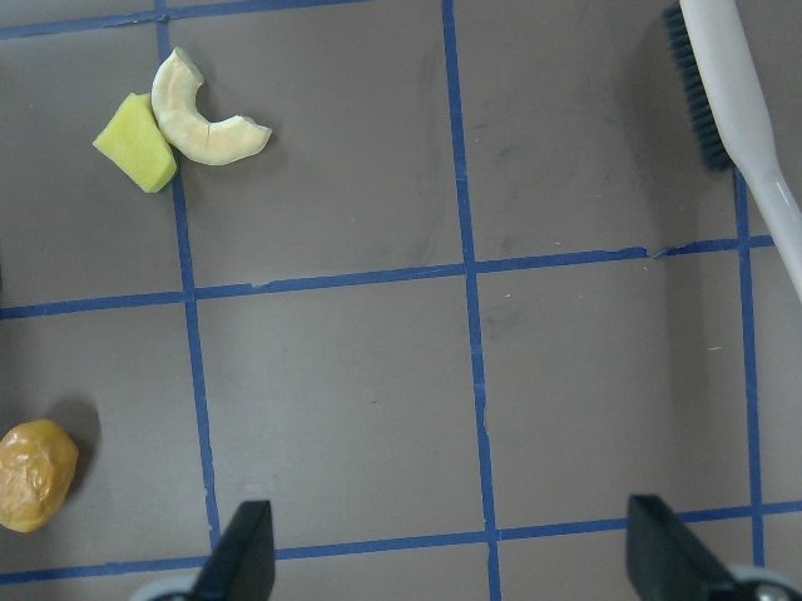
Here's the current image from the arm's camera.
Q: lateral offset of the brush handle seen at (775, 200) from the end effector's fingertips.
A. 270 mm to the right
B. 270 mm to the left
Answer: A
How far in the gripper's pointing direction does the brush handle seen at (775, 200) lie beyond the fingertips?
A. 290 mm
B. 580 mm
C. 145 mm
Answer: A
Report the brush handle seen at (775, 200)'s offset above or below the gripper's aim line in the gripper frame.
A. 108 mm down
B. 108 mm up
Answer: B
